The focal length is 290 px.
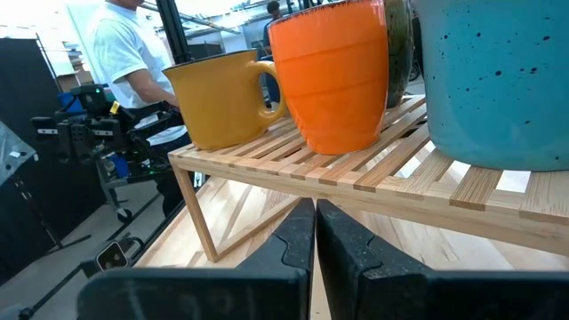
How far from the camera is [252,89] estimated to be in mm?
338

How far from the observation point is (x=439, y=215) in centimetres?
15.0

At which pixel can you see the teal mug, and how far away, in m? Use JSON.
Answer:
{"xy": [498, 80], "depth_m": 0.140}

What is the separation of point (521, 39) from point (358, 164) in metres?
0.11

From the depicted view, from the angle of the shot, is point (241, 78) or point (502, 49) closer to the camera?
point (502, 49)

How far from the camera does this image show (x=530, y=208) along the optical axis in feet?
0.41

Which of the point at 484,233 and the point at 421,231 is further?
the point at 421,231

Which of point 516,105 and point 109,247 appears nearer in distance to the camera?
point 516,105

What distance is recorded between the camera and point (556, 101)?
13.3cm

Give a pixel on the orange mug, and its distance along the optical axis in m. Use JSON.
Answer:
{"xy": [333, 76], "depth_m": 0.206}

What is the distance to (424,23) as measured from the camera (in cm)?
15.5

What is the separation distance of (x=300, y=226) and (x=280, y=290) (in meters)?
0.05

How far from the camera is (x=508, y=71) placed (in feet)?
0.45

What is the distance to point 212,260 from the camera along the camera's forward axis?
436mm

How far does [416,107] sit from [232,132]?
208 mm

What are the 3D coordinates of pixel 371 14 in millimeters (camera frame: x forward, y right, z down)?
(202, 60, -104)

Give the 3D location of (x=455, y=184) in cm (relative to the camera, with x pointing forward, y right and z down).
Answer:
(15.6, 9.2, 1.3)

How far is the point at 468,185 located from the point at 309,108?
119 millimetres

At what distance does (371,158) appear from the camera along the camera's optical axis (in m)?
0.21
